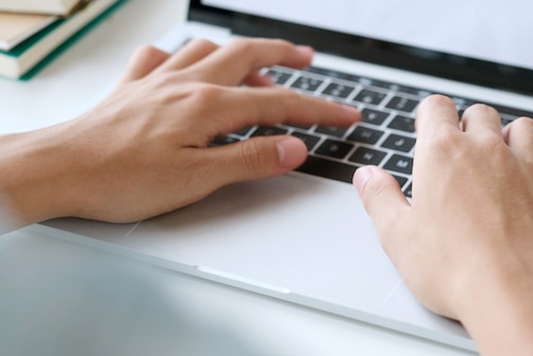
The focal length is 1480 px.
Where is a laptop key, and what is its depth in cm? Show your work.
Position in the image: (328, 168)
Endpoints: (301, 164), (353, 174)
Size in the image = √((353 − 301)² + (174 − 164)²) = 53 px
True size ≈ 3.0 cm
Depth = focal length × true size ÷ size in the image = 1480 × 3.0 ÷ 53 = 83.8 cm
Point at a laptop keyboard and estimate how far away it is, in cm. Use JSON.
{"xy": [398, 140], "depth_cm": 86.2}
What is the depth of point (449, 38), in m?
0.910
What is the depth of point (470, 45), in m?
0.907
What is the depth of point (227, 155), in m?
0.814
